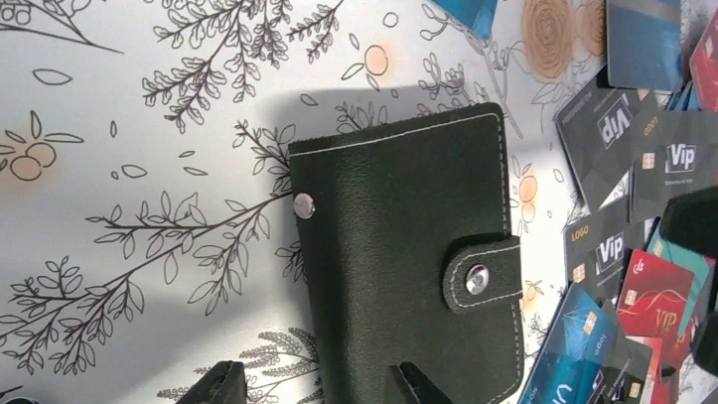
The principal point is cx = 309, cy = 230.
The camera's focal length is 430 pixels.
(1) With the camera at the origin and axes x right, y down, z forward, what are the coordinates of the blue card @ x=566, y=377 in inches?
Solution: (5.0, 2.9, 8.2)
